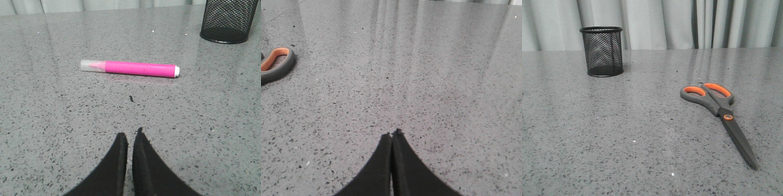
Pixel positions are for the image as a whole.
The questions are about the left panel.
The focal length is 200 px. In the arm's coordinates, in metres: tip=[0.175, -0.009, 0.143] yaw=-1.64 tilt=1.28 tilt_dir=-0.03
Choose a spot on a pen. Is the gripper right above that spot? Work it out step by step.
Pen: pixel (134, 68)
Going straight down, the gripper lands at: (135, 186)
Offset right in the image ~ 0.004 m
Offset up in the image ~ 0.152 m
Image right, in the arm's axes = (cos(yaw), sin(yaw)) = (cos(-1.64), sin(-1.64)) = (-0.069, -0.998)
Image up, in the arm's axes = (-sin(yaw), cos(yaw)) = (0.998, -0.069)
Move = offset right * image right + offset up * image up = 0.004 * (-0.069, -0.998) + 0.152 * (0.998, -0.069) = (0.151, -0.014) m
Goal = tip + move = (0.175, -0.009) + (0.151, -0.014) = (0.326, -0.023) m
Distance to move = sqrt(0.151**2 + (-0.014)**2) = 0.152 m
Lined up (within 0.02 m)? 0.152 >= 0.02, so no
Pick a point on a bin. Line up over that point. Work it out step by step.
Bin: pixel (228, 20)
Going straight down, the gripper lands at: (135, 186)
Offset right in the image ~ 0.161 m
Offset up in the image ~ 0.264 m
Image right, in the arm's axes = (cos(yaw), sin(yaw)) = (cos(-1.64), sin(-1.64)) = (-0.069, -0.998)
Image up, in the arm's axes = (-sin(yaw), cos(yaw)) = (0.998, -0.069)
Move = offset right * image right + offset up * image up = 0.161 * (-0.069, -0.998) + 0.264 * (0.998, -0.069) = (0.252, -0.179) m
Goal = tip + move = (0.175, -0.009) + (0.252, -0.179) = (0.427, -0.188) m
Distance to move = sqrt(0.252**2 + (-0.179)**2) = 0.309 m
Already lined up (within 0.02 m)? 0.309 >= 0.02, so no
